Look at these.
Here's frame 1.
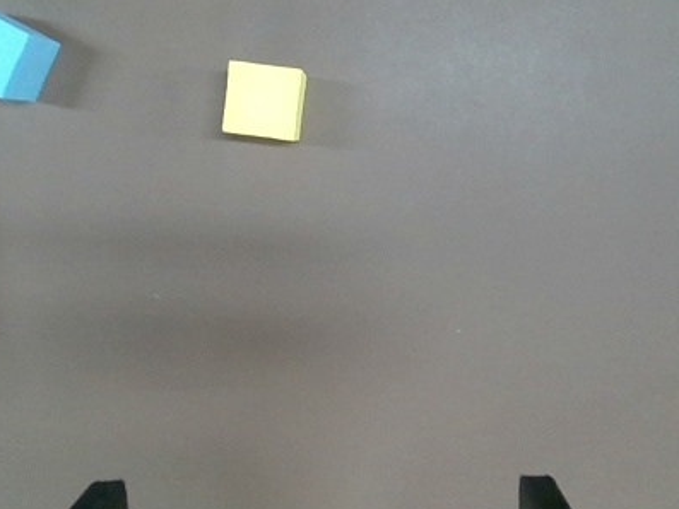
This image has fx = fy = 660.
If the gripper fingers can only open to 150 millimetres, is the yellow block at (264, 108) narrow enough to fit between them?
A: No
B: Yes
B: Yes
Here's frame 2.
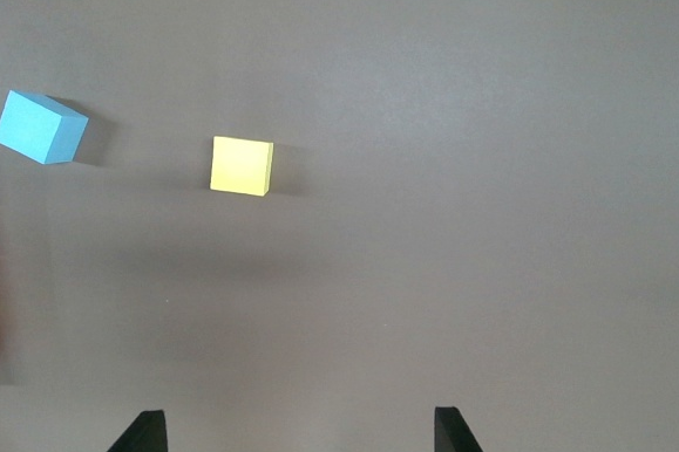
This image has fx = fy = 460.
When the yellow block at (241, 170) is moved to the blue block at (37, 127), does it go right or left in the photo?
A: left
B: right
A: left
